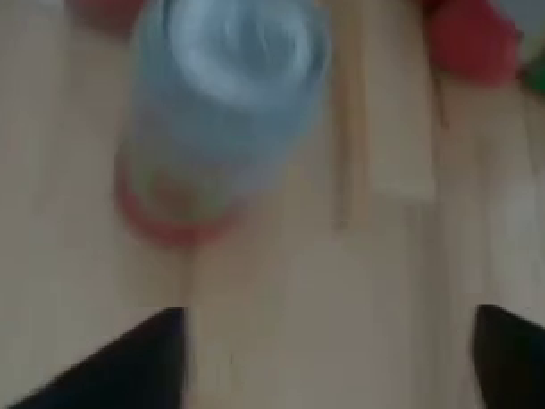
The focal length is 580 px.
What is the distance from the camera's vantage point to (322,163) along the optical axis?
1.023 feet

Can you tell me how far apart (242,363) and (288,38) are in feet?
0.479

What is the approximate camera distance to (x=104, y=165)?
274 millimetres

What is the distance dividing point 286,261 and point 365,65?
0.134 metres

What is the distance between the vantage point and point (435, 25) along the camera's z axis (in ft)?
1.190

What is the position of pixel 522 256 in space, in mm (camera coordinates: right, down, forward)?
(142, 30, 331)

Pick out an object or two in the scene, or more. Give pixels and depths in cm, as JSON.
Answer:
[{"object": "can", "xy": [222, 86], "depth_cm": 17.7}]

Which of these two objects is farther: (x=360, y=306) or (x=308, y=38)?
(x=360, y=306)

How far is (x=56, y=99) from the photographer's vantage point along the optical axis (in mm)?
279

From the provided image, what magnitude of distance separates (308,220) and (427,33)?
15.9 cm

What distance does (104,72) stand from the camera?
29.2cm

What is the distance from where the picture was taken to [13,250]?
247 mm

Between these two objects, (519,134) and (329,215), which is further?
(519,134)

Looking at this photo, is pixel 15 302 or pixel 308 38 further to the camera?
pixel 15 302

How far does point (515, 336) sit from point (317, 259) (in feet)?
0.661

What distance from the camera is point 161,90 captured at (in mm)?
185

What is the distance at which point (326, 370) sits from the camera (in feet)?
0.887

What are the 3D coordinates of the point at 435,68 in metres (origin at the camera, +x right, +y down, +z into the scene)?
(0.100, -0.083, 0.363)
